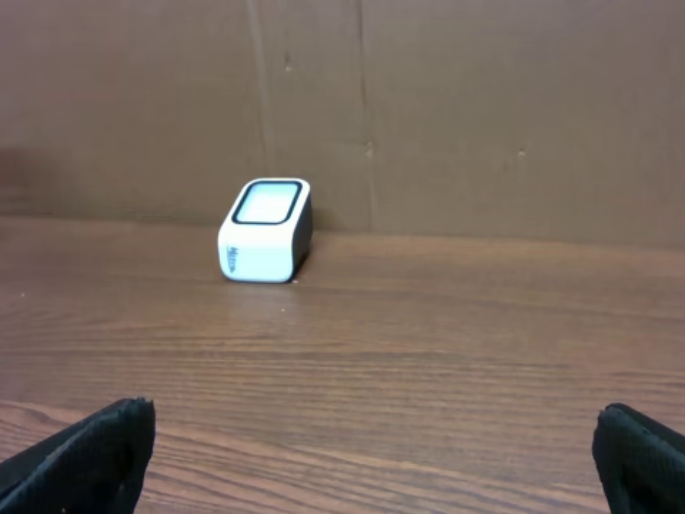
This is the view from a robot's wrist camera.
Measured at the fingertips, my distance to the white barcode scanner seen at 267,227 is 443 millimetres.
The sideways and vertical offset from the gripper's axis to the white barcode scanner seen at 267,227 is 123 millimetres left and 115 millimetres down.
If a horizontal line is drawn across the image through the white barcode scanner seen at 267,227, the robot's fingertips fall below it.
